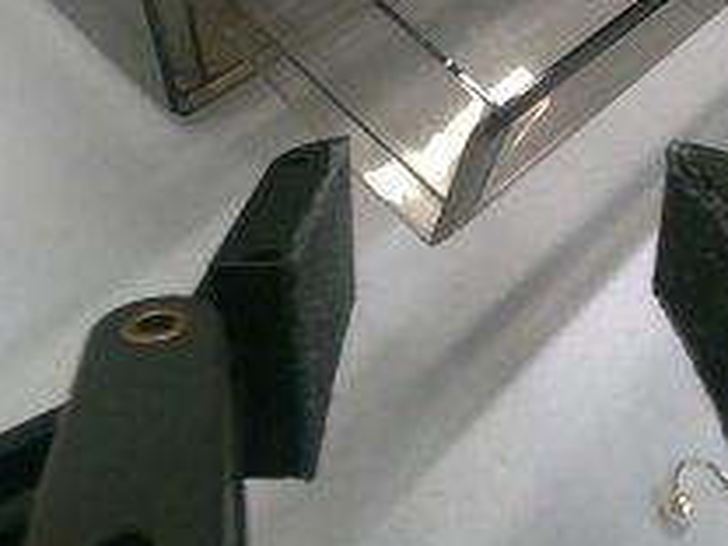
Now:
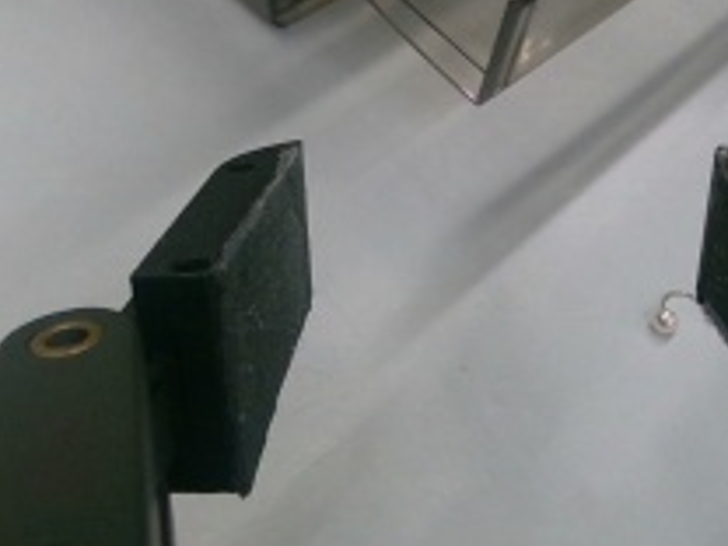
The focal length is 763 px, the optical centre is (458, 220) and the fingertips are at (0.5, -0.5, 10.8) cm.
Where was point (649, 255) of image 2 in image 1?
[653, 409]
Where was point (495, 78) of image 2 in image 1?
[455, 215]
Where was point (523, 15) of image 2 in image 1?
[492, 144]
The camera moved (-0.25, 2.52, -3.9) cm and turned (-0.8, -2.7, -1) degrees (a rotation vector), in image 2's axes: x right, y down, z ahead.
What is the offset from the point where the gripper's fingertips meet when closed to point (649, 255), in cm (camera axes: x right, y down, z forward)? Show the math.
In image 1: (653, 409)
Lens distortion: small
Without the rotation = (653, 409) rotated by (0.8, 2.7, 1) degrees = (688, 404)
Shift in y = 404 - 255 = 149 px
Pixels from centre = 404 - 220 = 184 px
Depth = (focal length * move down - pixels from centre * move ahead) / shift = (763 * 2.52 - 184 * (-3.9)) / 149 = (1922.76 - (-717.6)) / 149 = 2640.36 / 149 = 17.7 cm
Right of the camera = (x - centre x) * depth / focal length = (649 - 458) * 17.7 / 763 = 4.4 cm
Down from the camera = (y - centre y) * depth / focal length = (255 - 220) * 17.7 / 763 = 0.8 cm
From the fingertips = (right, down, depth) - fingertips = (4.4, 0.8, 17.7) - (0.5, -0.5, 10.8) = (3.9, 1.3, 6.9) cm
Between the fingers? no
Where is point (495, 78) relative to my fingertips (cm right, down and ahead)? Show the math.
In image 1: (455, 215)
Lens distortion: small
Without the rotation = (455, 215) rotated by (0.8, 2.7, 1) degrees = (491, 205)
Shift in y = 205 - 78 = 127 px
Pixels from centre = 205 - 220 = -15 px
Depth = (focal length * move down - pixels from centre * move ahead) / shift = (763 * 2.52 - (-15) * (-3.9)) / 127 = (1922.76 - 58.5) / 127 = 1864.26 / 127 = 14.7 cm
Right of the camera = (x - centre x) * depth / focal length = (495 - 458) * 14.7 / 763 = 0.7 cm
Down from the camera = (y - centre y) * depth / focal length = (78 - 220) * 14.7 / 763 = -2.7 cm
From the fingertips = (right, down, depth) - fingertips = (0.7, -2.7, 14.7) - (0.5, -0.5, 10.8) = (0.2, -2.2, 3.9) cm
Between the fingers? no
